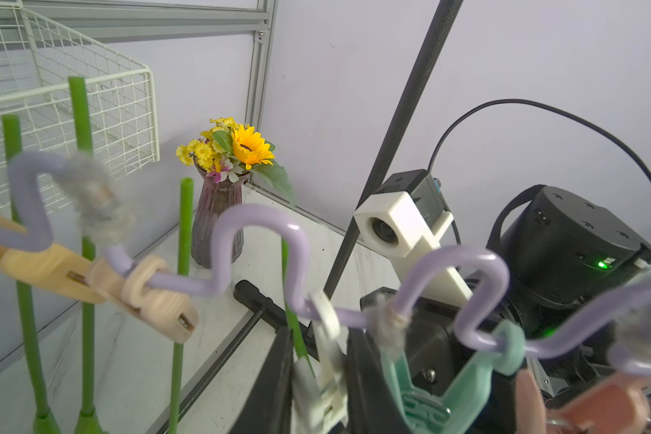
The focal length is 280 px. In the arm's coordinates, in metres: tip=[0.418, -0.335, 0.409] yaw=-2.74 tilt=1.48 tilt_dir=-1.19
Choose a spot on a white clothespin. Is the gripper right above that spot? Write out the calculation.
White clothespin: pixel (318, 393)
Going straight down, the gripper lands at: (322, 343)
Gap right in the image ≈ -0.001 m
Gap up in the image ≈ -0.016 m
Image right, in the arm's axes = (cos(yaw), sin(yaw)) = (cos(-2.74), sin(-2.74)) = (-0.920, -0.391)
Image up, in the arm's axes = (-sin(yaw), cos(yaw)) = (0.391, -0.920)
Move = gap right · image right + gap up · image up = -0.001 · (-0.920, -0.391) + (-0.016) · (0.391, -0.920) = (-0.005, 0.015) m
New position = tip + move = (0.418, -0.335) + (-0.005, 0.015) = (0.413, -0.320) m
Distance to move = √((-0.005)² + 0.015²) = 0.016 m
Lined up (within 0.02 m)? 0.016 < 0.02, so yes
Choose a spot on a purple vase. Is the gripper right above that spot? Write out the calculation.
Purple vase: pixel (222, 195)
Going straight down, the gripper lands at: (322, 343)
Gap right in the image ≈ -0.124 m
Gap up in the image ≈ 0.344 m
Image right, in the arm's axes = (cos(yaw), sin(yaw)) = (cos(-2.74), sin(-2.74)) = (-0.920, -0.391)
Image up, in the arm's axes = (-sin(yaw), cos(yaw)) = (0.391, -0.920)
Move = gap right · image right + gap up · image up = -0.124 · (-0.920, -0.391) + 0.344 · (0.391, -0.920) = (0.249, -0.268) m
New position = tip + move = (0.418, -0.335) + (0.249, -0.268) = (0.667, -0.603) m
Distance to move = √(0.249² + (-0.268)²) = 0.366 m
Lined up (within 0.02 m)? 0.366 ≥ 0.02, so no
